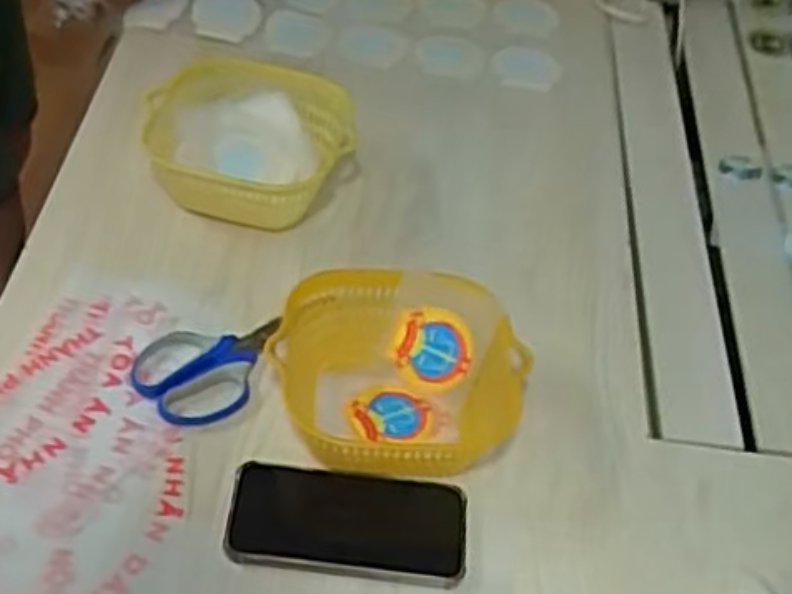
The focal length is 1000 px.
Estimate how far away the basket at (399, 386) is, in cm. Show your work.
Opposite edges: (270, 362), (532, 362)
Physical span parallel to the image plane ~ 19.5 cm
Span in pixels = 532 - 270 = 262 px
Depth = focal length * physical span / span in pixels = 1000 * 19.5 / 262 = 74.4 cm
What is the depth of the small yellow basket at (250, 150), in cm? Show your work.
Opposite edges: (142, 143), (356, 143)
Physical span parallel to the image plane ~ 19.1 cm
Span in pixels = 356 - 142 = 214 px
Depth = focal length * physical span / span in pixels = 1000 * 19.1 / 214 = 89.3 cm
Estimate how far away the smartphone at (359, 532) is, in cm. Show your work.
Opposite edges: (229, 511), (467, 538)
Physical span parallel to the image plane ~ 16.6 cm
Span in pixels = sqrt((467 - 229)**2 + (538 - 511)**2) = 240 px
Depth = focal length * physical span / span in pixels = 1000 * 16.6 / 240 = 69.2 cm
